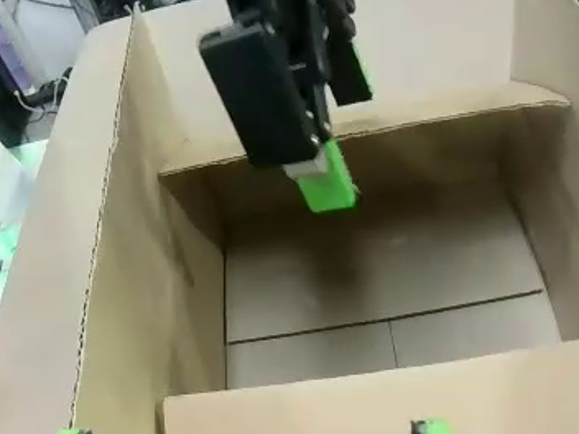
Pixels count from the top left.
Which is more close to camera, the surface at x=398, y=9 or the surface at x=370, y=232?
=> The surface at x=370, y=232.
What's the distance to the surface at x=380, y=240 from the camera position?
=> 21.6 inches.
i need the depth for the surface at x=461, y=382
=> 10.4 inches.
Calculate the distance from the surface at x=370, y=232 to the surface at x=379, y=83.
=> 6.3 inches.
